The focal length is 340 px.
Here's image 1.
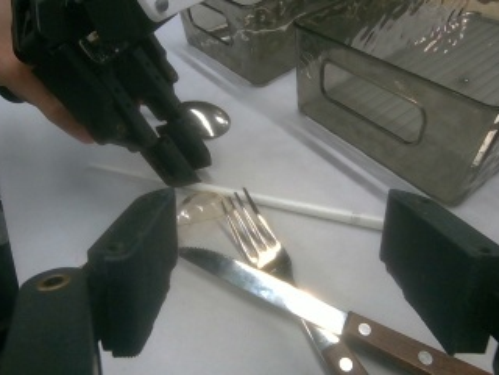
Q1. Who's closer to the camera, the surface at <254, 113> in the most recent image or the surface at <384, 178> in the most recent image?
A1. the surface at <384, 178> in the most recent image

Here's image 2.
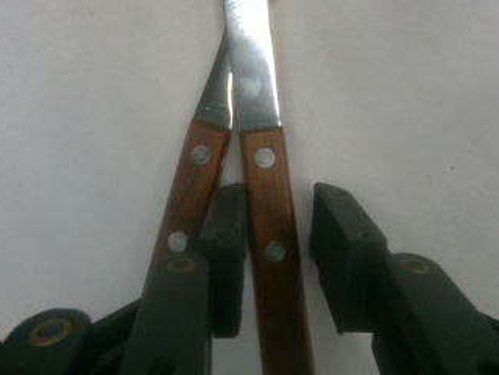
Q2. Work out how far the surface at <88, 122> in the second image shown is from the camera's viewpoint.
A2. 11.4 centimetres

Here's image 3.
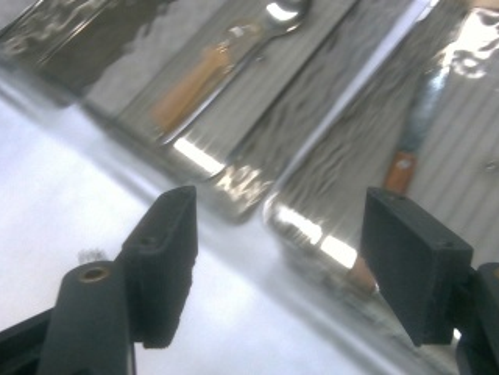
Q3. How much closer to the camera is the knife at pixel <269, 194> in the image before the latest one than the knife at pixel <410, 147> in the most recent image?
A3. 14.1 centimetres

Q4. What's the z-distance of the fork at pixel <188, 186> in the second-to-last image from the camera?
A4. 9.5 centimetres

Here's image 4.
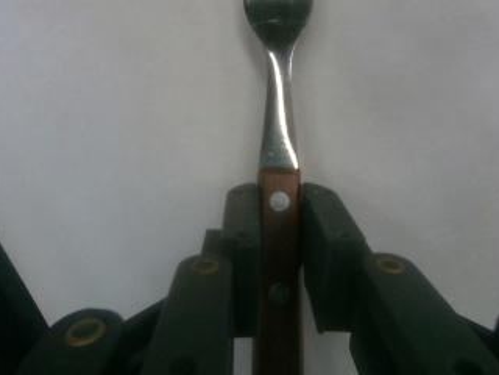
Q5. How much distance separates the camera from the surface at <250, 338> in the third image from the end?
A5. 11.0 centimetres

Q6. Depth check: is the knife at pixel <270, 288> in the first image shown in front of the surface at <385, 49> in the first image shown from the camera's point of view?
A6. yes

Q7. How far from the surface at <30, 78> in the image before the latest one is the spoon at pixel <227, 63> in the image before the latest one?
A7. 16.0 centimetres

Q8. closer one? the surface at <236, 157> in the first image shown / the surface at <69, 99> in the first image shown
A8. the surface at <69, 99> in the first image shown

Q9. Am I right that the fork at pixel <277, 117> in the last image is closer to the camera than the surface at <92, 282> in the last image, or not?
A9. yes

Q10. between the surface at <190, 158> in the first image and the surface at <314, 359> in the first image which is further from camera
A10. the surface at <190, 158> in the first image

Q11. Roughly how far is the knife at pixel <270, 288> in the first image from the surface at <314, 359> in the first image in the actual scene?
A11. 4.1 centimetres

